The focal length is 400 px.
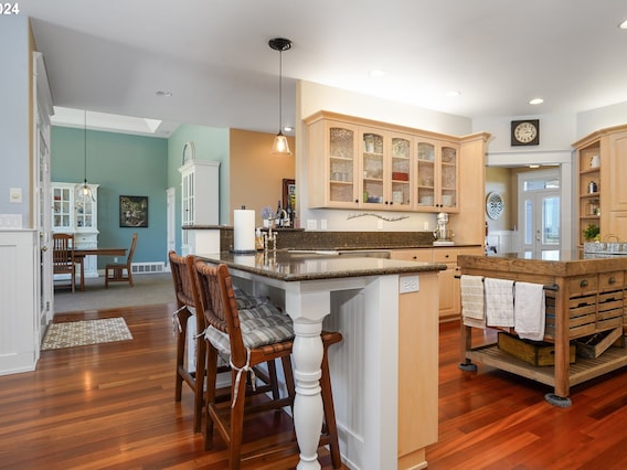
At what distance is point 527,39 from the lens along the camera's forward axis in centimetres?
323

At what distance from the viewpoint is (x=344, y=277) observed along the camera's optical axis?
153cm

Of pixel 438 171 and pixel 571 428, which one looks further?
pixel 438 171

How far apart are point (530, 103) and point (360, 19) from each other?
2997 mm

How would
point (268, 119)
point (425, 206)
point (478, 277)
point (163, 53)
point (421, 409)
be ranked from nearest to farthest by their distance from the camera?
point (421, 409)
point (478, 277)
point (163, 53)
point (425, 206)
point (268, 119)

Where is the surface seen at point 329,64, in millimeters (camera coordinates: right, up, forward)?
(151, 1585, 3718)

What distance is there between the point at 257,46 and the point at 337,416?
294 centimetres

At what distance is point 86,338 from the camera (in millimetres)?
3914

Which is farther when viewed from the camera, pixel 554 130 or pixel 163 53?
pixel 554 130

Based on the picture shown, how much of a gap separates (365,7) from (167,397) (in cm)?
290

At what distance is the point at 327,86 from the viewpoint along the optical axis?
4287 millimetres

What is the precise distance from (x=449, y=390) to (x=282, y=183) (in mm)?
4664

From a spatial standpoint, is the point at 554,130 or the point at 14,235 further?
the point at 554,130

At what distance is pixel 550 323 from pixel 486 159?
3450mm

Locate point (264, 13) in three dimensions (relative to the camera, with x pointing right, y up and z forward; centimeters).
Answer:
(-35, 158, 287)

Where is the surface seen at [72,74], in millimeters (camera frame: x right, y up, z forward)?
(-2430, 1620, 4095)

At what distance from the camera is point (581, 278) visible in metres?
2.44

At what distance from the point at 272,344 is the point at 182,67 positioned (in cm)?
330

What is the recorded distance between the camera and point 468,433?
2041mm

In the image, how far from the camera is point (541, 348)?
2.65m

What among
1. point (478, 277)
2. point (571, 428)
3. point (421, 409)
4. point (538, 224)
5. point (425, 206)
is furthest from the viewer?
point (538, 224)

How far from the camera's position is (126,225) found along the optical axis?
31.7 feet

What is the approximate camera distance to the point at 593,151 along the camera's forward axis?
4.98 metres
